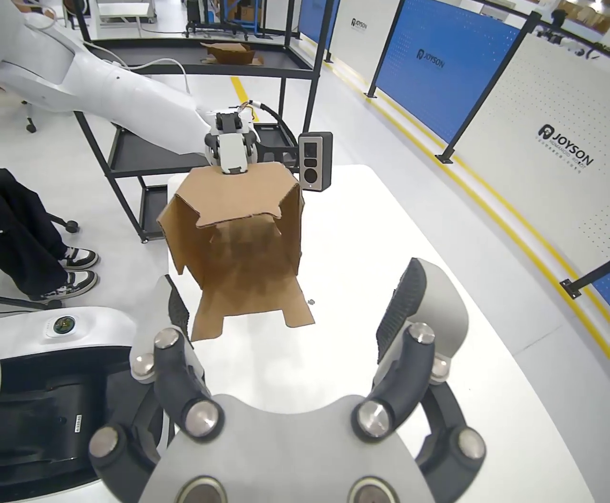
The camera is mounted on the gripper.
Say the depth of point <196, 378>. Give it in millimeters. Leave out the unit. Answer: 73
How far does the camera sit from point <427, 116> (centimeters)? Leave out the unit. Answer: 210
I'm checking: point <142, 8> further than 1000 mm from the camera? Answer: Yes.
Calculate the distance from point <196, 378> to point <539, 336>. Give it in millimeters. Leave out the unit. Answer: 1768
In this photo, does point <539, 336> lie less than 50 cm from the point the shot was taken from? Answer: No.
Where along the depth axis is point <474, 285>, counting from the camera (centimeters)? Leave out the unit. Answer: 128
